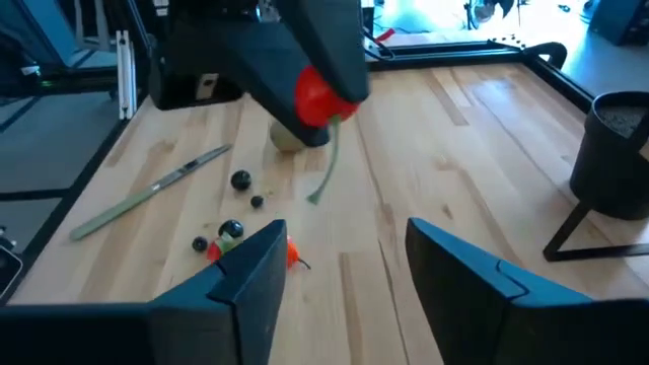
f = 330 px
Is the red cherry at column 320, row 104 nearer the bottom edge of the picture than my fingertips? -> No.
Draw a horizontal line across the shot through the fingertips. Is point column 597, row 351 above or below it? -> In the shot, point column 597, row 351 is below the fingertips.
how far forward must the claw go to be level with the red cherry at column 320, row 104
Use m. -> Close to 0.019 m.
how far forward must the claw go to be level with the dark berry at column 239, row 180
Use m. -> Close to 0.277 m.
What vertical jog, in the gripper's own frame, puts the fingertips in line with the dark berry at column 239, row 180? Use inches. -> Move the gripper 3.4 in down.
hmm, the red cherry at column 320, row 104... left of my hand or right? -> For the red cherry at column 320, row 104, it's left.
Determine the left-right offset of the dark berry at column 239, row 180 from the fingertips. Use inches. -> Probably 4.4 in left.
